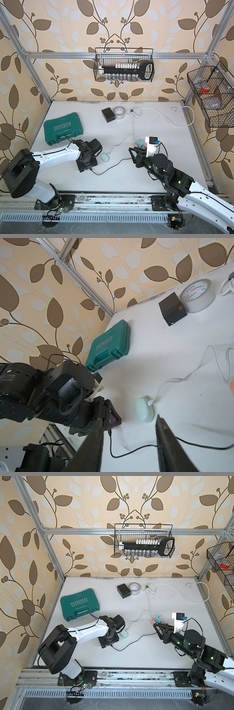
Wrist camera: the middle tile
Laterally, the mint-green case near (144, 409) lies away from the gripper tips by 41 mm to the right.
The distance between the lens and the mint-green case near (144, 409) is 335 mm.
